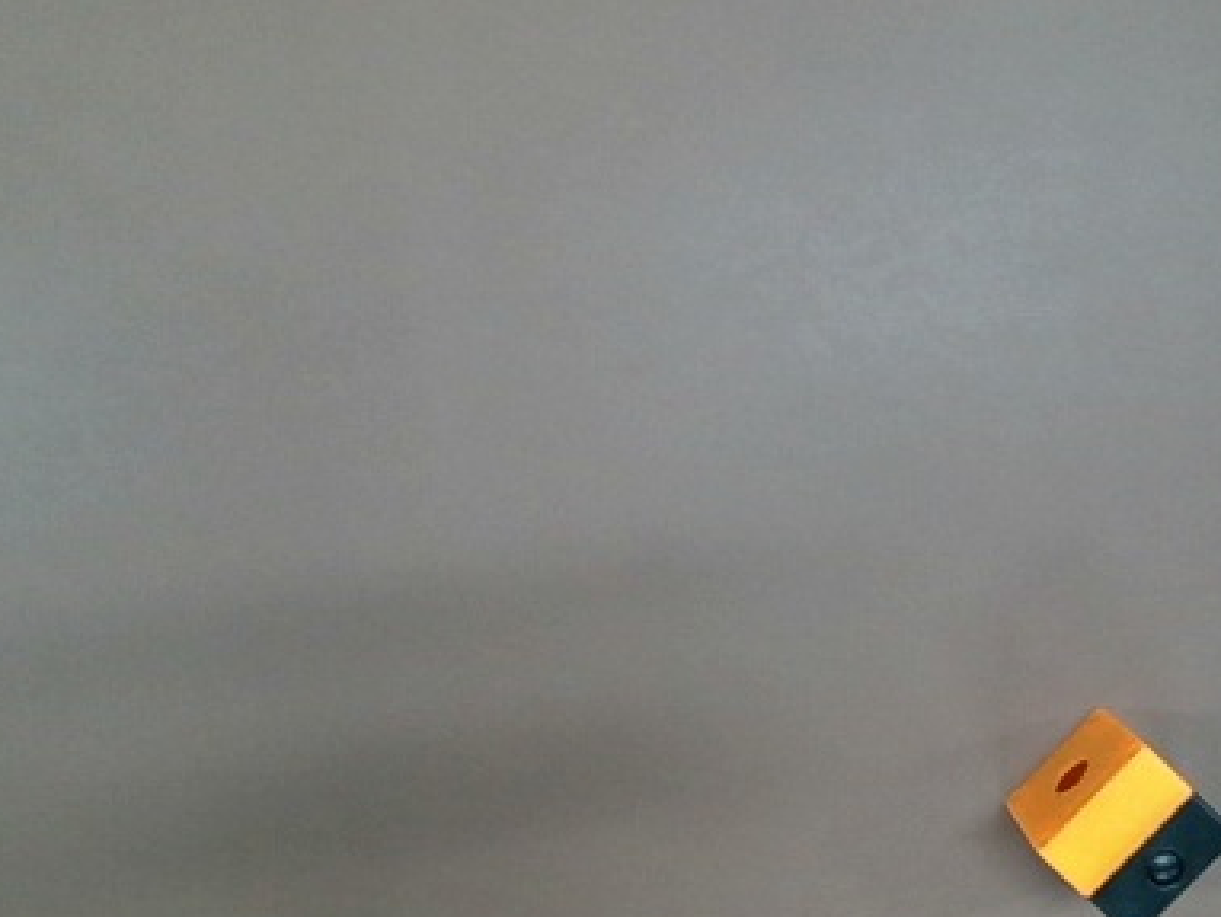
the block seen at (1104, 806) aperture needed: 3.6 in.
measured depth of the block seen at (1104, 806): 22.5 in.
